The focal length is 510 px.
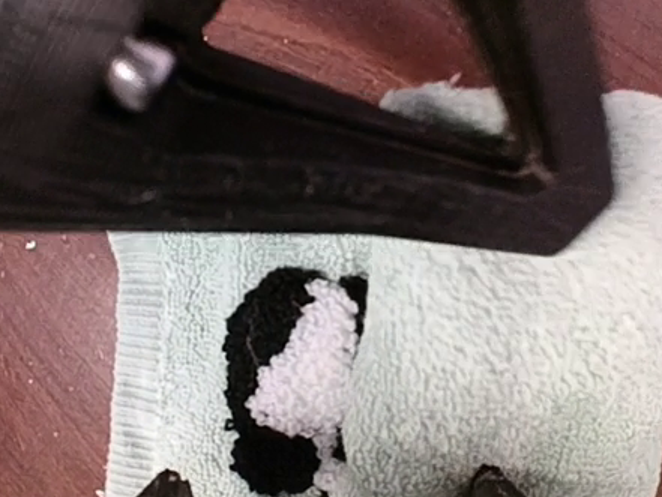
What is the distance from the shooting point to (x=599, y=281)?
7.5 centimetres

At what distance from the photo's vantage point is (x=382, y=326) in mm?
91

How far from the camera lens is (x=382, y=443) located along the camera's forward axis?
0.088 m

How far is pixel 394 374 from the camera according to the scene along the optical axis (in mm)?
87

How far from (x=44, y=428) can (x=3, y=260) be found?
0.208 feet

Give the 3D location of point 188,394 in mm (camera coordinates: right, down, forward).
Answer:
(-33, 35, 114)

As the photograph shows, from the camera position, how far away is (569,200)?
64 millimetres

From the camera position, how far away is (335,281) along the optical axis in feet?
0.338

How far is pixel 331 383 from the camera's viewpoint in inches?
3.82

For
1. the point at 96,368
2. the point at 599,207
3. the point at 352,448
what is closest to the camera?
the point at 599,207

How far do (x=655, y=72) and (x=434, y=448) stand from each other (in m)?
0.102

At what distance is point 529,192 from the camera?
6.1cm

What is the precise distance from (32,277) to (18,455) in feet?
0.227

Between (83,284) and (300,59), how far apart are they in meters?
0.096

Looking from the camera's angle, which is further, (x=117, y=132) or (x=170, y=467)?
(x=170, y=467)

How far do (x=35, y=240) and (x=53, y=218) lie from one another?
0.142 meters

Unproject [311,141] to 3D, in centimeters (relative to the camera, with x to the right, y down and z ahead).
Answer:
(-0.2, -1.0, 4.9)

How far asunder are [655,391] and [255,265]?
84 mm

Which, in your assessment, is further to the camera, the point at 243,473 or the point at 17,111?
the point at 243,473

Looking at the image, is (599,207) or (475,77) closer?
(599,207)

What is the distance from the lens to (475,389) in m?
0.081

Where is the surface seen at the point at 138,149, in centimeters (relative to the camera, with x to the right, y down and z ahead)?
(-1.6, -0.8, 4.0)

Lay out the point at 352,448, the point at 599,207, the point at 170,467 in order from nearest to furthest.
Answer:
the point at 599,207, the point at 352,448, the point at 170,467
